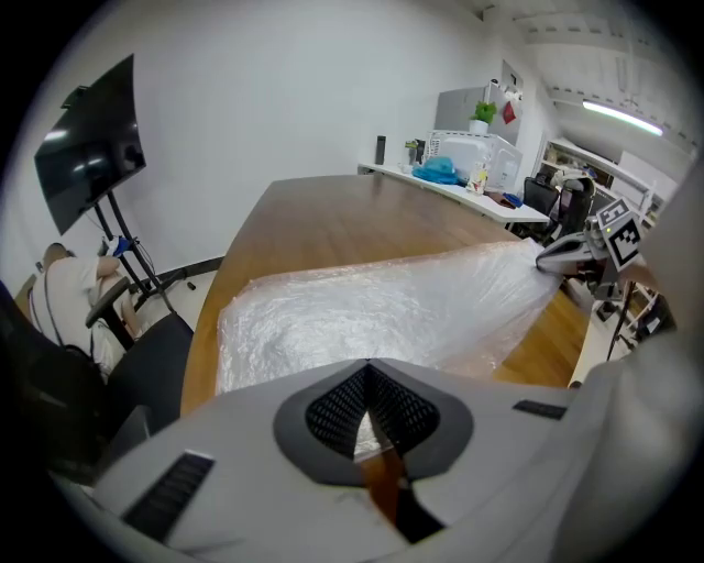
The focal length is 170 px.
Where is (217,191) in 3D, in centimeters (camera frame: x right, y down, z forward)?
(-101.1, -59.4, 86.5)

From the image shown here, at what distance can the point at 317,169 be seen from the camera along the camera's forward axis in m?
1.052

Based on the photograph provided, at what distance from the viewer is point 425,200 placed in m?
0.437

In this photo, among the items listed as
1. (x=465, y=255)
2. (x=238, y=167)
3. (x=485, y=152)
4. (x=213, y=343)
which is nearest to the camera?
(x=213, y=343)

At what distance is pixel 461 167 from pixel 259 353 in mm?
879

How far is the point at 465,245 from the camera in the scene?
0.250m

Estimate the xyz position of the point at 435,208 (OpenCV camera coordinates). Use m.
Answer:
(0.189, -0.177, 0.391)

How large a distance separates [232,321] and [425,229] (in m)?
0.312

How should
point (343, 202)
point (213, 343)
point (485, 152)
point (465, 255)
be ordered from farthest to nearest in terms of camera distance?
point (485, 152) → point (343, 202) → point (465, 255) → point (213, 343)

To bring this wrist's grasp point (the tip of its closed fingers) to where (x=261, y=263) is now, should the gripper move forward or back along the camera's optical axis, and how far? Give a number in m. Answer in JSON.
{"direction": "forward", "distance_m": 0.083}

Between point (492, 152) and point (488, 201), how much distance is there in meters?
0.243

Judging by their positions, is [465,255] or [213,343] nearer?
[213,343]

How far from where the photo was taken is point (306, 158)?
97.6 centimetres

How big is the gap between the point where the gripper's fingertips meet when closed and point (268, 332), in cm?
9.0

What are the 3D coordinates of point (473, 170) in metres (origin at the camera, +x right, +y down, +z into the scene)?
(0.397, -0.377, 0.465)

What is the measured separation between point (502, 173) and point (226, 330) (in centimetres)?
96.8

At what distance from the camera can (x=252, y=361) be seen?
0.110 metres

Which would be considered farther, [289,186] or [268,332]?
[289,186]

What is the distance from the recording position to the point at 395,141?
3.537 feet

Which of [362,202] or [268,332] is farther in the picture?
[362,202]

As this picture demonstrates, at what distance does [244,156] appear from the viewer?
2.658ft

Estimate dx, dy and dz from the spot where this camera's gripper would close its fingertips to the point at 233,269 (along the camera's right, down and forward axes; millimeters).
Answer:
(-173, -62, 73)

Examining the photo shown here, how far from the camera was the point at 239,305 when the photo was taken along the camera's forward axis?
140 millimetres

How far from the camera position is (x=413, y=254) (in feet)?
0.724

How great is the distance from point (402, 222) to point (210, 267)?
1.646 m

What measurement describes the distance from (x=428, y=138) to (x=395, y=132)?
50.7 cm

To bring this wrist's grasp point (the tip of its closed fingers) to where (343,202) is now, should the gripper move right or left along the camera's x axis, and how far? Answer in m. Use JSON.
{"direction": "left", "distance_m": 0.051}
